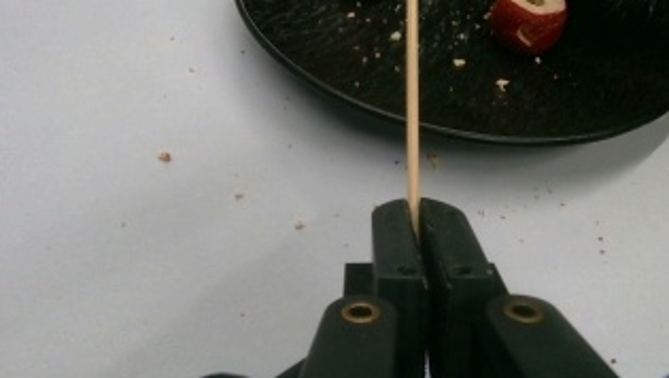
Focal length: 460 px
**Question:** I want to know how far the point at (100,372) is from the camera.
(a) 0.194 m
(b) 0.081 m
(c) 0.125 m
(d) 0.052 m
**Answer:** (c)

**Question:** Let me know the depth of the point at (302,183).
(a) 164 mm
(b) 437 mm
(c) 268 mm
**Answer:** (a)

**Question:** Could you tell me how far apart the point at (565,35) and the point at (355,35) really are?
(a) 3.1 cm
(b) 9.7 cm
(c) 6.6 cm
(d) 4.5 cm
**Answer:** (b)

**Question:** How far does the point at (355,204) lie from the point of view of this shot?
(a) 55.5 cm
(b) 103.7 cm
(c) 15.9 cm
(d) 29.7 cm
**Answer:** (c)

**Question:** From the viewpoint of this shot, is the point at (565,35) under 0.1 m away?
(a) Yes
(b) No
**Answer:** (b)

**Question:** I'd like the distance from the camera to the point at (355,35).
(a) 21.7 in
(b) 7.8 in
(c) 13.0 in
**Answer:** (b)

